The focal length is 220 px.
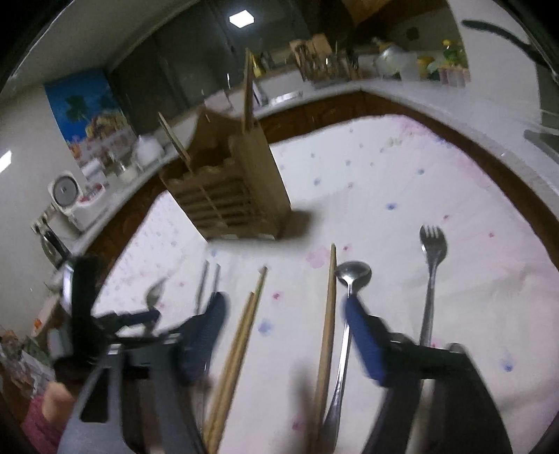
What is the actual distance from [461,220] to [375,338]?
7.90 inches

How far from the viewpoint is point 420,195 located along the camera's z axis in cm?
23.3

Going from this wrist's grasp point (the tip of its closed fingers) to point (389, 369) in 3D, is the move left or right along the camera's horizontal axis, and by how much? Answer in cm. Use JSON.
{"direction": "right", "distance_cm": 3.7}

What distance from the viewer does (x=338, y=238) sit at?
0.24 metres

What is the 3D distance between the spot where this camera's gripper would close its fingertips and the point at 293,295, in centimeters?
7.8

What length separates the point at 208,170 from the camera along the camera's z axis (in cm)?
22.6

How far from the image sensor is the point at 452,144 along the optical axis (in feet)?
0.93

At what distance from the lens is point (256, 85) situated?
131.7 cm

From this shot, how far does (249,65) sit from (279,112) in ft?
3.39

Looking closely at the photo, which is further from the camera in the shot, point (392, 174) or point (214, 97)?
point (214, 97)

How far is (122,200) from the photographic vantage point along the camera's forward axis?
0.98 metres

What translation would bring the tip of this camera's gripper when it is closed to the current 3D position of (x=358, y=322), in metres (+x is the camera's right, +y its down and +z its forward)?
(0.035, 0.003, -0.036)

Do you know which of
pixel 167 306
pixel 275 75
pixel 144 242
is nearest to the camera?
pixel 167 306

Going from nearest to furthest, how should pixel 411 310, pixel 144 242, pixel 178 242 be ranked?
pixel 411 310 → pixel 178 242 → pixel 144 242

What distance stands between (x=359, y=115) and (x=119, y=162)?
168.0cm

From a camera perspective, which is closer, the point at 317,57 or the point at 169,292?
the point at 169,292

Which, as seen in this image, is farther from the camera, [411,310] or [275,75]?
[275,75]

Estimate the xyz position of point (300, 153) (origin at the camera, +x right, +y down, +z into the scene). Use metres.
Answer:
(0.038, -0.193, 0.455)

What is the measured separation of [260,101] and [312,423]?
173.0cm

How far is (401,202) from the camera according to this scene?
237 mm

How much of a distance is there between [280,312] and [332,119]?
1186 millimetres

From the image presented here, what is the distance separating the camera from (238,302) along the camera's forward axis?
8.73 inches

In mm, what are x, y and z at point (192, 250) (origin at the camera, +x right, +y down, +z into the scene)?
(-151, 17, 333)

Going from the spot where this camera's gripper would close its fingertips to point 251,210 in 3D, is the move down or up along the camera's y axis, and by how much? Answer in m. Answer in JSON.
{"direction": "up", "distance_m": 0.071}

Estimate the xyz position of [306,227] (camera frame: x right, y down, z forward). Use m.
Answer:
(0.029, -0.015, 0.270)

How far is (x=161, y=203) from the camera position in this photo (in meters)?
0.62

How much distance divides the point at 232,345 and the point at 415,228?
224 millimetres
